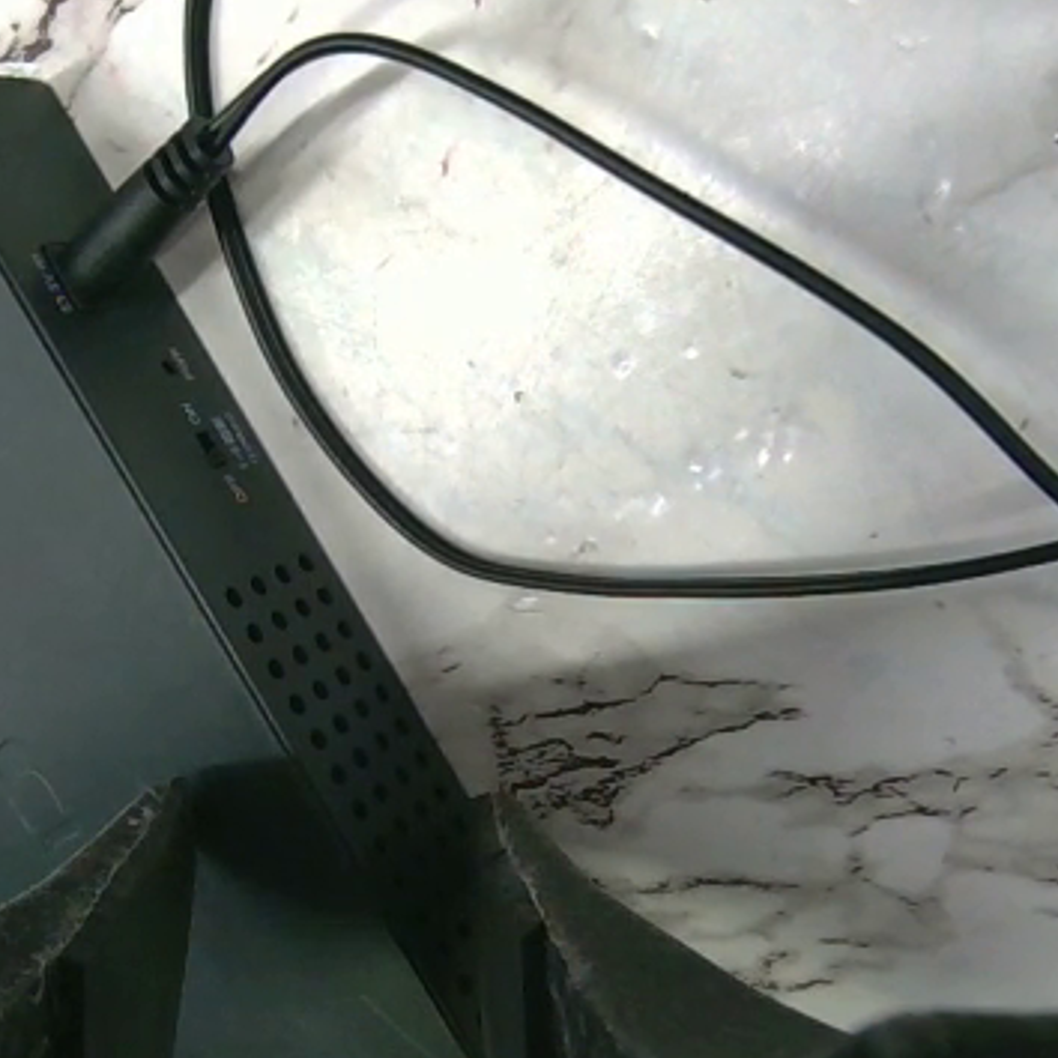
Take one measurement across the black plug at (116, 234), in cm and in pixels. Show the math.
Actual size ≈ 2.7 cm
Opposite edges: (52, 289), (226, 143)
Apparent size = √((226 − 52)² + (289 − 143)²) = 227 px
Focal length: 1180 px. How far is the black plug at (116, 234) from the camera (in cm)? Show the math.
Depth = focal length × actual size / apparent size = 1180 × 2.7 / 227 = 14.0 cm
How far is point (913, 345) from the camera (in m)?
0.111
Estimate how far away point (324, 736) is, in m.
0.143
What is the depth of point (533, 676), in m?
0.147
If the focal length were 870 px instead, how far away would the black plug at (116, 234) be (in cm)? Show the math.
Depth = focal length × actual size / apparent size = 870 × 2.7 / 227 = 10.3 cm
